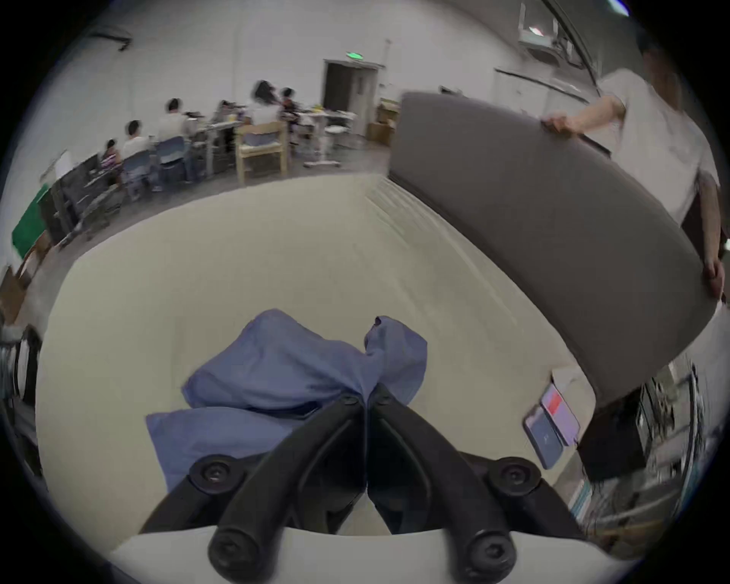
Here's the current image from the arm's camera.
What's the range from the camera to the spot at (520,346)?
around 0.428 m
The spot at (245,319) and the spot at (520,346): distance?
around 0.625 m
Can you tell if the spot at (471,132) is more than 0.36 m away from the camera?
yes
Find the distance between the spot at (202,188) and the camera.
around 1.915 m
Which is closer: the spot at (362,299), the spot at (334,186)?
the spot at (362,299)
